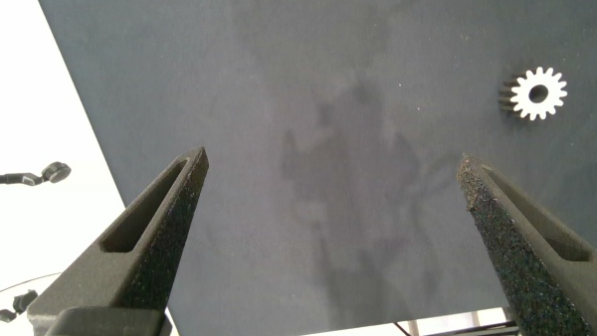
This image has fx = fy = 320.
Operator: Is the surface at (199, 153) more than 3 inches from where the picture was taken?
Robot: yes
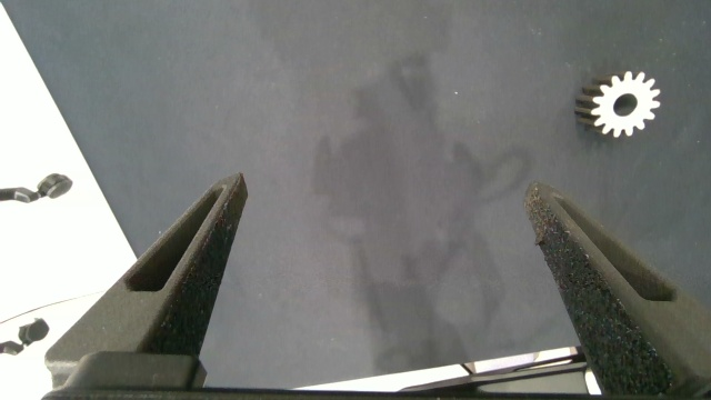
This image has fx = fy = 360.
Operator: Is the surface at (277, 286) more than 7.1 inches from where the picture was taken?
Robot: yes
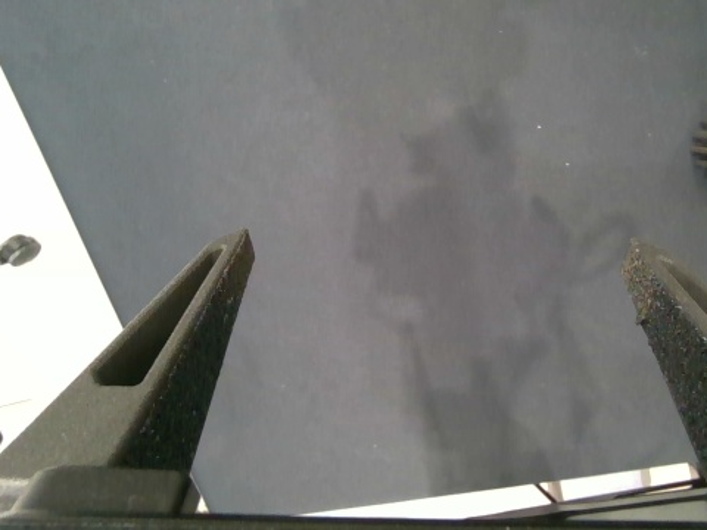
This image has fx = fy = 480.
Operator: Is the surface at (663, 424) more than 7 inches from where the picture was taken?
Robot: yes
